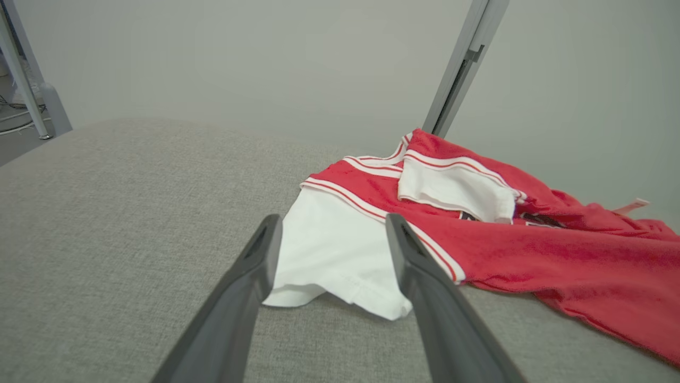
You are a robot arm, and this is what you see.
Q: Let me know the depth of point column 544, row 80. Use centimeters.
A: 56.9 cm
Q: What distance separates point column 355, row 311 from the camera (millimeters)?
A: 162 mm
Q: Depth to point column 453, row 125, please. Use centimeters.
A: 65.0 cm
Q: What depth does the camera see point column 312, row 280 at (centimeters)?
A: 15.9 cm
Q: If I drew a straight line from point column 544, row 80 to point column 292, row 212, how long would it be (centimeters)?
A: 67.4 cm
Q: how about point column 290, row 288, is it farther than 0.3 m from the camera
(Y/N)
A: N
